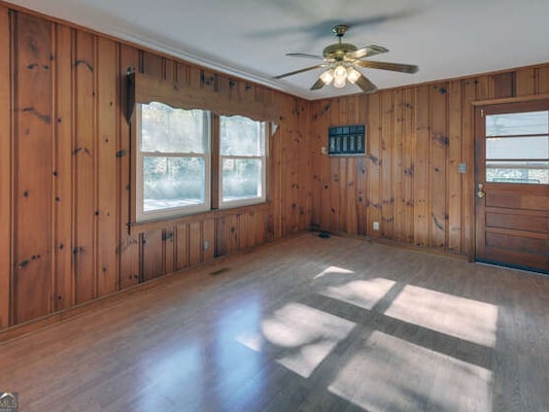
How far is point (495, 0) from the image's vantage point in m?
2.42

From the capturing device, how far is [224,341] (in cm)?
248

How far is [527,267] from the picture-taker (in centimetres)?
399

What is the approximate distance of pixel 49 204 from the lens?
2.87m

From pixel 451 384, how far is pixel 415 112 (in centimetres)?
397

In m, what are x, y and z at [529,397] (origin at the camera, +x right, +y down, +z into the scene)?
(1.44, 1.08, 1.81)

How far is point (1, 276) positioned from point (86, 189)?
916 mm

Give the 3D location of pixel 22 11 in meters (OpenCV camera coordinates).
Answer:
(-1.94, -1.50, 2.65)

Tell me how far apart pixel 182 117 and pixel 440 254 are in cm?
397

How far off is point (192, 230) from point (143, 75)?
1.79m

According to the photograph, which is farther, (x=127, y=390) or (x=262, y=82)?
(x=262, y=82)

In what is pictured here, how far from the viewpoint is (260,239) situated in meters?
5.20

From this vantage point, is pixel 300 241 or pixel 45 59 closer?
pixel 45 59

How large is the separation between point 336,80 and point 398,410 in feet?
8.30

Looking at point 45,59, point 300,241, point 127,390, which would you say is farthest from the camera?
point 300,241

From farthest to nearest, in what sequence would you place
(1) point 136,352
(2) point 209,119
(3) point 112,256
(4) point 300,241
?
(4) point 300,241
(2) point 209,119
(3) point 112,256
(1) point 136,352

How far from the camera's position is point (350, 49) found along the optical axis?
2.89 metres

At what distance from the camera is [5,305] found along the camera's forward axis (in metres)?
2.65

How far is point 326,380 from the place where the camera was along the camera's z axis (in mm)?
2008

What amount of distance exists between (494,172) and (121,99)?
14.6 feet

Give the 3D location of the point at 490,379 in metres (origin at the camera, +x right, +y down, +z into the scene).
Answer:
(1.32, 1.06, 1.97)

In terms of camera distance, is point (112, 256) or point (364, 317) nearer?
point (364, 317)

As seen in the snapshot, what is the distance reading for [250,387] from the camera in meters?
1.96
